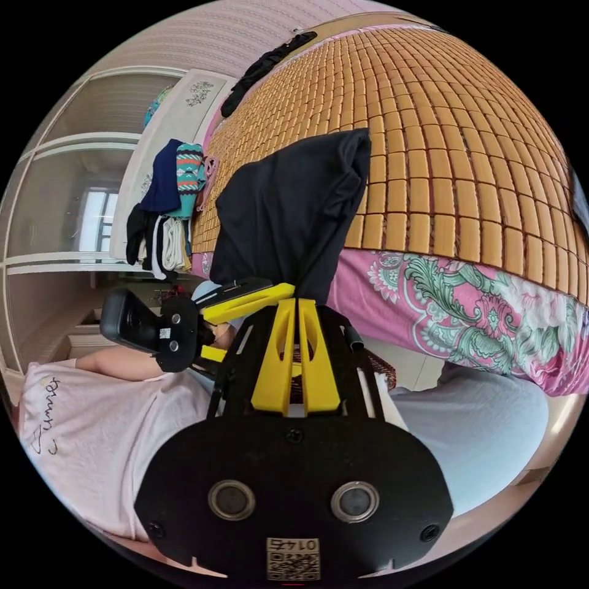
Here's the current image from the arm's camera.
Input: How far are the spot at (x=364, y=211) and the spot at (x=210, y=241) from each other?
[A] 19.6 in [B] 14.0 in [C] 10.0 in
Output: A
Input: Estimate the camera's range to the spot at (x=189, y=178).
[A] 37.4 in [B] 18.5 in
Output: B
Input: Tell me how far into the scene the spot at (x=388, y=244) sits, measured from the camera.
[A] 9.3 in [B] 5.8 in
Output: B
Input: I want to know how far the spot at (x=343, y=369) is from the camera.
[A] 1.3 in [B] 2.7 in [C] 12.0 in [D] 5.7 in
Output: B
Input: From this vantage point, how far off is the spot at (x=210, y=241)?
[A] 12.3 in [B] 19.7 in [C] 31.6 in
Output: B
